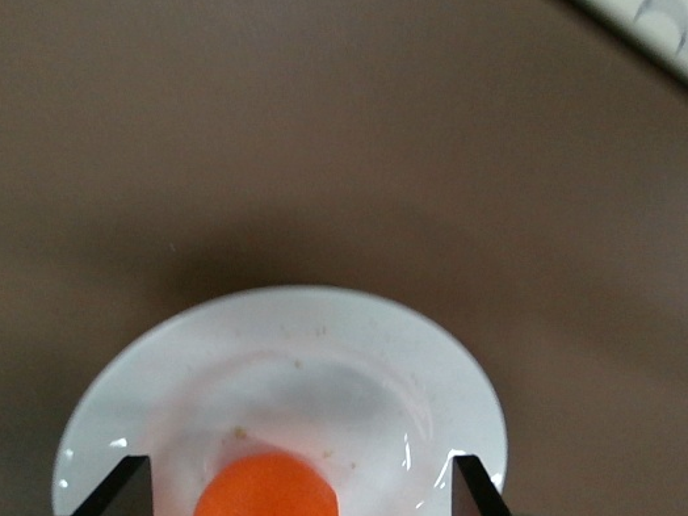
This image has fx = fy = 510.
How far away from the viewer does the spot at pixel (217, 457) sit?
Answer:
Approximately 270 millimetres.
How far away from the viewer does the plate at (435, 380) sit?
Answer:
Approximately 253 millimetres.
How far away from the viewer does the spot at pixel (307, 464) sit?
Answer:
Approximately 271 millimetres.
